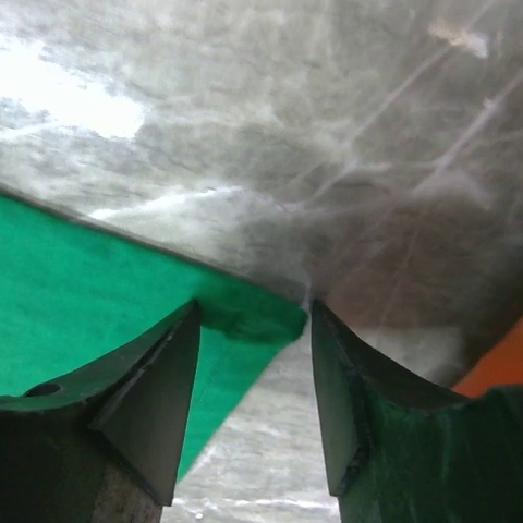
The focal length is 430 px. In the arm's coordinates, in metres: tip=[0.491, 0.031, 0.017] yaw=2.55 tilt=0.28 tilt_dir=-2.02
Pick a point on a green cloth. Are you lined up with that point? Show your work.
Green cloth: pixel (24, 294)
Spot straight below the gripper: (254, 310)
Error right in the picture ≈ -0.082 m
Error up in the picture ≈ 0.004 m
Picture right, in the arm's axes = (cos(yaw), sin(yaw)) = (cos(2.55), sin(2.55)) = (-0.830, 0.558)
Picture up, in the arm's axes = (-sin(yaw), cos(yaw)) = (-0.558, -0.830)
Move = error right × picture right + error up × picture up = -0.082 × (-0.830, 0.558) + 0.004 × (-0.558, -0.830) = (0.066, -0.049) m
Target = tip + move = (0.491, 0.031) + (0.066, -0.049) = (0.557, -0.018) m
Distance to move = √(0.066² + (-0.049)²) = 0.082 m
Lined up (within 0.02 m)? 0.082 ≥ 0.02, so no
